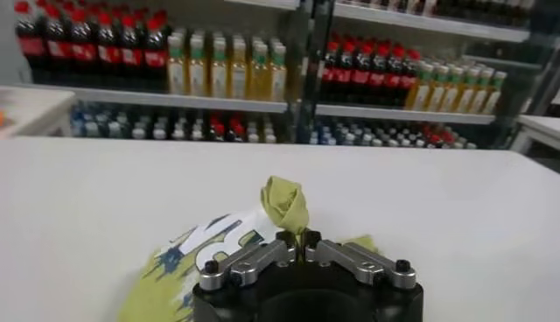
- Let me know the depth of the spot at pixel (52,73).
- 93.4 cm.
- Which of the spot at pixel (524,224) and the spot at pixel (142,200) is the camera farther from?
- The spot at pixel (524,224).
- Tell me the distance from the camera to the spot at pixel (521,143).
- 118.0 cm.
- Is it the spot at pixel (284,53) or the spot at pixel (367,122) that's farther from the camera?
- The spot at pixel (367,122).
